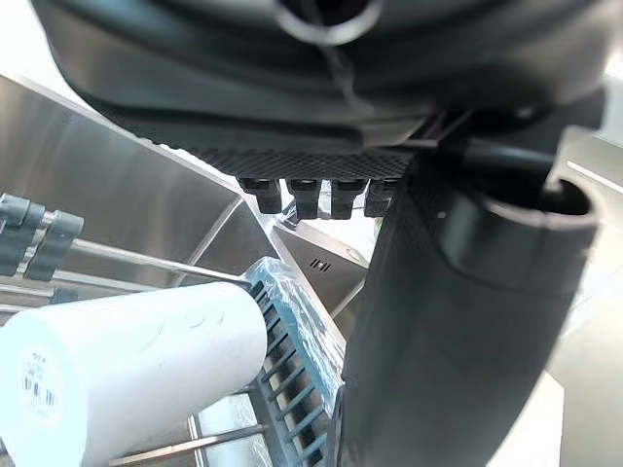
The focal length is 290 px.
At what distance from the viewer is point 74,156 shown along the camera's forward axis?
0.29m

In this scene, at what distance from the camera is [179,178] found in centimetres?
36.5

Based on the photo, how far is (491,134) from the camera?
0.163ft

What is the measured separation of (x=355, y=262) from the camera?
0.61 m

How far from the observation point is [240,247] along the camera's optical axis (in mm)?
404

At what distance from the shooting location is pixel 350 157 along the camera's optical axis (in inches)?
2.59

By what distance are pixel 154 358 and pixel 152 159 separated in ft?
0.93

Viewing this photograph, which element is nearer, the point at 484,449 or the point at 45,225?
the point at 484,449

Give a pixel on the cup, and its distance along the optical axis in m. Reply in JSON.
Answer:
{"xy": [126, 364], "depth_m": 0.122}

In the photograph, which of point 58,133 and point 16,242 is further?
point 58,133

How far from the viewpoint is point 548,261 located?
4.5cm

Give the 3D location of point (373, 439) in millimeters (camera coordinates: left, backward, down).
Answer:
(-11, -68, 45)

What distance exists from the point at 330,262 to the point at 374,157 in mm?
500

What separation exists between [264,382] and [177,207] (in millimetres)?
251

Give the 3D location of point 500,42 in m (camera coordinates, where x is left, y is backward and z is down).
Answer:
(-0.023, -0.038, -0.027)

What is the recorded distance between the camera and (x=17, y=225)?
0.519 feet

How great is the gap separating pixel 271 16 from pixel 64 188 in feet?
1.21

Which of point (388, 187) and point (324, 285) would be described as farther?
point (324, 285)
